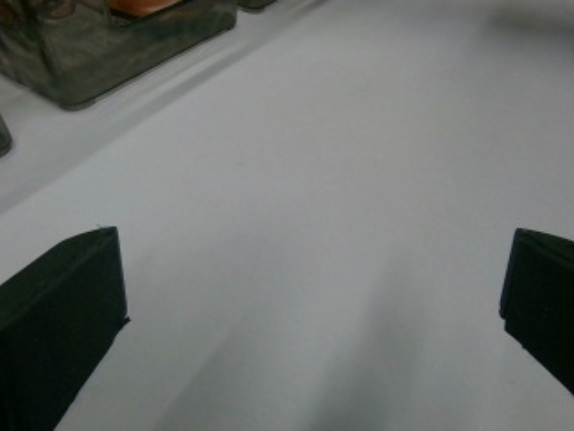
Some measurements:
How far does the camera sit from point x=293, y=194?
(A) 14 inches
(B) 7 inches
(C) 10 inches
(B) 7 inches
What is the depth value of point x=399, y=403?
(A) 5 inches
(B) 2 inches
(A) 5 inches
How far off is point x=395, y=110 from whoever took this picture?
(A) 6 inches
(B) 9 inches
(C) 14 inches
(B) 9 inches
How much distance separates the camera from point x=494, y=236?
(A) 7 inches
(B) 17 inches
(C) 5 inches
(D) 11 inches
(A) 7 inches
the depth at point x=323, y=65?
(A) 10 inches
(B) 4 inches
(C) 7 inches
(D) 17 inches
(A) 10 inches
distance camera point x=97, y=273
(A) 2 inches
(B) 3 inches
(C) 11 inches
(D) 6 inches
(B) 3 inches
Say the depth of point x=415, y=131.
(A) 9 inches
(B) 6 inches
(A) 9 inches
